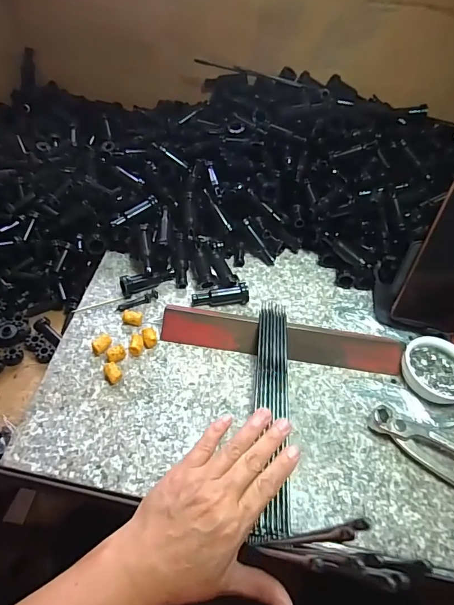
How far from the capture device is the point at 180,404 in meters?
0.39

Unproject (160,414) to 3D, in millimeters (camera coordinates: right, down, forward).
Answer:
(-65, 108, 383)

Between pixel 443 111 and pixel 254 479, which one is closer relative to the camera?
pixel 254 479

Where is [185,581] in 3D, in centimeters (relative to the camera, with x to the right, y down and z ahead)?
(-2.9, 19.7, 28.5)

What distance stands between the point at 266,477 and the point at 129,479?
4.66 inches

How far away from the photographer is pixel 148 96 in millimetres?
703

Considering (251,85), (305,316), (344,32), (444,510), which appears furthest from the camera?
(251,85)

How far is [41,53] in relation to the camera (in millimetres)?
660

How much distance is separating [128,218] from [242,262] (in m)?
0.15

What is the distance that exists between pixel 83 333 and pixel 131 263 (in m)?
0.12

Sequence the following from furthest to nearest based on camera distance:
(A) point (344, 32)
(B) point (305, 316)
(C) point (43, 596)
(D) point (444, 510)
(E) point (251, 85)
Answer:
(E) point (251, 85)
(A) point (344, 32)
(B) point (305, 316)
(D) point (444, 510)
(C) point (43, 596)

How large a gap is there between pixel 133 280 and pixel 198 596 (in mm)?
304

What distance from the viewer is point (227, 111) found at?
1.925 feet

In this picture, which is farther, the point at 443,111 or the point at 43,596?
the point at 443,111

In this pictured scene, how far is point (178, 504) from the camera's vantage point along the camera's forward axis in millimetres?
304

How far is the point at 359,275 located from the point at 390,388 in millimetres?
146

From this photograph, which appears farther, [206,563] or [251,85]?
[251,85]

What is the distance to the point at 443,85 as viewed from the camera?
0.62 metres

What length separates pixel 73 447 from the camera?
352 mm

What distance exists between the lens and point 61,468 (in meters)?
0.34

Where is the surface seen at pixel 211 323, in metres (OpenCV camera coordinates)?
(-0.017, 0.023, 0.437)

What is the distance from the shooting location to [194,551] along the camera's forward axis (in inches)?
11.30

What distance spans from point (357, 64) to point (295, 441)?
0.55 metres
